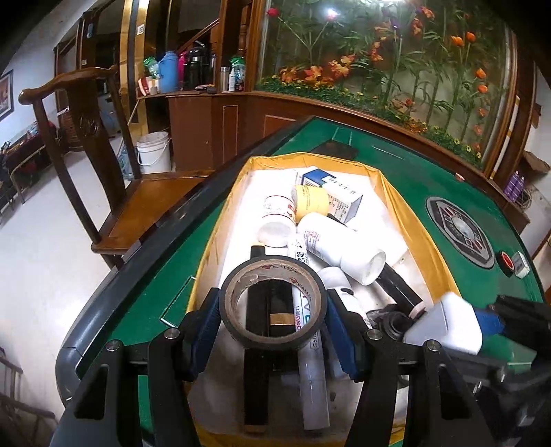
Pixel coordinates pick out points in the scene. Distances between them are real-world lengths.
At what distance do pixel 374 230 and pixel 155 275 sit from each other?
0.762 feet

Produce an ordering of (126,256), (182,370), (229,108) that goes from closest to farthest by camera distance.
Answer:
(182,370)
(126,256)
(229,108)

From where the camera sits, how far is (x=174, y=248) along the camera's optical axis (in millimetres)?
176

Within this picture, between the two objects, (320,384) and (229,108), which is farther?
(229,108)

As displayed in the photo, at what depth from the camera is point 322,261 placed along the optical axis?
0.180m

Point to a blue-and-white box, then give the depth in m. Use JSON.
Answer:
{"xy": [331, 189], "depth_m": 0.216}

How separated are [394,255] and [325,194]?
101 millimetres

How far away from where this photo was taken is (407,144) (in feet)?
3.343

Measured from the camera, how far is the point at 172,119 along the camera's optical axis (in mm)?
1294

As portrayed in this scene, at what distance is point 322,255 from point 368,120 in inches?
49.22

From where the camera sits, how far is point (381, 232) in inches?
8.92

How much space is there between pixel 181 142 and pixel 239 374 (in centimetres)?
169.7

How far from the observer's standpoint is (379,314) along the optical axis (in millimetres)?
135

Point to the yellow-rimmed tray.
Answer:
(406,203)

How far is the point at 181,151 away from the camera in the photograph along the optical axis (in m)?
1.481

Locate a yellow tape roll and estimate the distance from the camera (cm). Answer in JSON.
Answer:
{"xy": [312, 201], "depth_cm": 19.5}

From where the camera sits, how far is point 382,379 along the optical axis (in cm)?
4.9

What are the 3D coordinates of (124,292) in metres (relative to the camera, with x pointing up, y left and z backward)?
(-0.043, 0.115, -0.132)

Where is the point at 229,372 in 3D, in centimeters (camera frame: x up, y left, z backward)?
(-8.4, 2.7, -11.0)

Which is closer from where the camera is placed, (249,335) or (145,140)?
(249,335)

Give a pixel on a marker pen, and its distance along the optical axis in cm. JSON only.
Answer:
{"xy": [312, 347], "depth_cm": 10.7}
